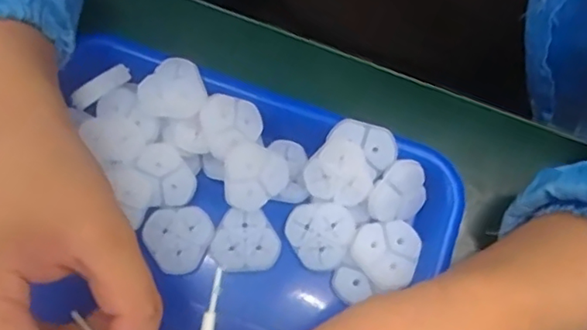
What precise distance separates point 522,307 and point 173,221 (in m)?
0.182

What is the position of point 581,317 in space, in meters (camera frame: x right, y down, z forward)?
(0.126, 0.066, 0.256)

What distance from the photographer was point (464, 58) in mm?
387

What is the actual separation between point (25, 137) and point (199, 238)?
0.109 m

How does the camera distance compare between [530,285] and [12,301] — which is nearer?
[12,301]

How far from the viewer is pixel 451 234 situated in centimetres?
31.3

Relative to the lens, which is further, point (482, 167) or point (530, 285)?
point (482, 167)

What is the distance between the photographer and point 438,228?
31.7 centimetres

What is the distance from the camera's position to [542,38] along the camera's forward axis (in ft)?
0.998

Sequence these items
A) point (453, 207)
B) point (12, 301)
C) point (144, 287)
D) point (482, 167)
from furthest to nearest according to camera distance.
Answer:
point (482, 167), point (453, 207), point (144, 287), point (12, 301)

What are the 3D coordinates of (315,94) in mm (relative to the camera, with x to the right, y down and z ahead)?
(15, -46, 386)

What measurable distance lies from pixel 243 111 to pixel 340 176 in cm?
6.4

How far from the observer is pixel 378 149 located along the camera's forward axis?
1.043 feet

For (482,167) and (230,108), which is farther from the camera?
(482,167)

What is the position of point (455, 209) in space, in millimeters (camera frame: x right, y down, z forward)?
(88, 24, 317)

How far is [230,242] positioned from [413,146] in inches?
4.51

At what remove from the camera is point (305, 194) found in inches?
13.16

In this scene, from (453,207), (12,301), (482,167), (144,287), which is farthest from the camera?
(482,167)

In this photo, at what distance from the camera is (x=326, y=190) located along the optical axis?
323mm

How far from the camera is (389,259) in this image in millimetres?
314

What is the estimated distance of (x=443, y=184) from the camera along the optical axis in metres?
0.320

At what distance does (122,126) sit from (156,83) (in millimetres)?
31
